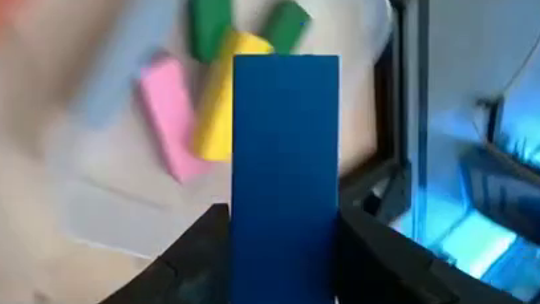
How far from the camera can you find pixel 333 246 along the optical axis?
0.096 metres

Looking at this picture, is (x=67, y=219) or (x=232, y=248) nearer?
(x=232, y=248)

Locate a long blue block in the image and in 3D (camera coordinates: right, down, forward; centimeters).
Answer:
(284, 206), at (0.3, 1.2, 9.5)

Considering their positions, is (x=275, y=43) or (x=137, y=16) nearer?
(x=137, y=16)

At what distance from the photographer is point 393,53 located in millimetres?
354

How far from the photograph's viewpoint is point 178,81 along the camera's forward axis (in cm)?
24.2

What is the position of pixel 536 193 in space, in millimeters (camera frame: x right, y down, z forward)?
(1464, 228, 2477)

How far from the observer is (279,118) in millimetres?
94

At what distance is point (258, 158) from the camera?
0.309ft

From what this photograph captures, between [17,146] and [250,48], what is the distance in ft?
0.456

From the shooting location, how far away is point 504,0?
225.3 centimetres

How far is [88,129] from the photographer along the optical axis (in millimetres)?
233

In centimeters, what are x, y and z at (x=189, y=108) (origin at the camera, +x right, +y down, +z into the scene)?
(-4.8, -2.6, 25.3)

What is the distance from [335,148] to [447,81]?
2.308 meters

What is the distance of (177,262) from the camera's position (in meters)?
0.072

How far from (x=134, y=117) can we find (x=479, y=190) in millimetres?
2891

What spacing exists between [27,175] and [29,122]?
3.0cm

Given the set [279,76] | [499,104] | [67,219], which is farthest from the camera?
[499,104]
